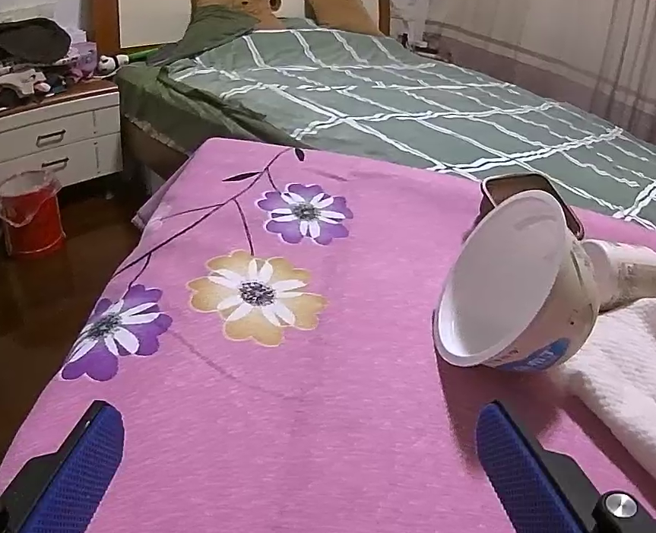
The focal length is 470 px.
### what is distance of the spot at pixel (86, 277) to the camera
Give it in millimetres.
It's roughly 1389 mm from the lens.

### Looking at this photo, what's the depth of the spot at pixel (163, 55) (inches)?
Maybe 66.0 in.

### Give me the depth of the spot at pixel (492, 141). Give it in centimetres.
The spot at pixel (492, 141) sits about 122.3 cm away.

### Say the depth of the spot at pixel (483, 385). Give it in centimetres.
Roughly 21.5 cm from the viewpoint.

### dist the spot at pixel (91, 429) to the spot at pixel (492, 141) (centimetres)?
Roughly 130.1 cm.

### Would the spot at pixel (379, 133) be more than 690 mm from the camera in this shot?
Yes.

